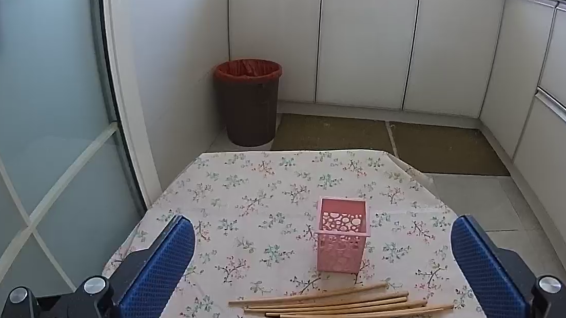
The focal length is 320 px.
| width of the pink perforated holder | 3 in |
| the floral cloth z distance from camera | 23 in |
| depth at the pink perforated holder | 17 in |
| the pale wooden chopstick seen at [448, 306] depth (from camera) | 16 in |
